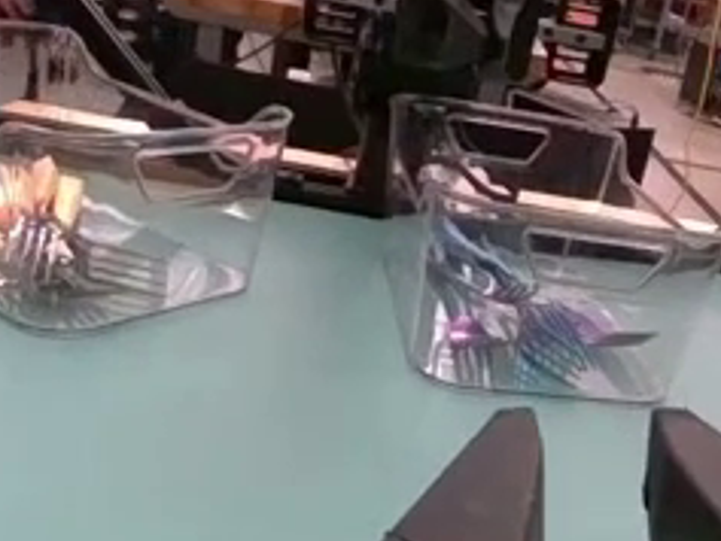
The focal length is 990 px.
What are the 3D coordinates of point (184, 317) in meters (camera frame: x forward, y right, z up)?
(0.554, -0.093, -0.026)

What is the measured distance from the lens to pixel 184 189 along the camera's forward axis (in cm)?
54.9

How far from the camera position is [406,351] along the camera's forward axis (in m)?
0.55

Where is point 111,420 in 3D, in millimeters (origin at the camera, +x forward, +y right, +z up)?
(445, -106, -66)

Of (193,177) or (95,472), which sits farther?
(193,177)

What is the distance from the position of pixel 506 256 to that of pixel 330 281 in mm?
158

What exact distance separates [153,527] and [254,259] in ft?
0.82

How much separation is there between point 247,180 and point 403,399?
159mm

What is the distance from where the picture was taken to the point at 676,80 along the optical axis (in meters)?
5.05

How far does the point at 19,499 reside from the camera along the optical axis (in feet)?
1.26

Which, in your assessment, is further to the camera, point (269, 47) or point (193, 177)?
point (269, 47)

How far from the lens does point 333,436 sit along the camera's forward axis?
1.507 ft

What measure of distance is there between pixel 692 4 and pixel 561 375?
483.0 cm

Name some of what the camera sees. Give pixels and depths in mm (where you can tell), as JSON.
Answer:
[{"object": "blue-teal forks", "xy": [536, 335], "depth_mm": 526}, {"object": "orange-handled forks", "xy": [4, 217]}]

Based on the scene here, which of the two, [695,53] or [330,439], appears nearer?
[330,439]

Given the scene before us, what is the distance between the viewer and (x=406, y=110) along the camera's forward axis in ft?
2.22

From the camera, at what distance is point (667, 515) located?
0.09 m

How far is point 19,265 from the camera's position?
548mm
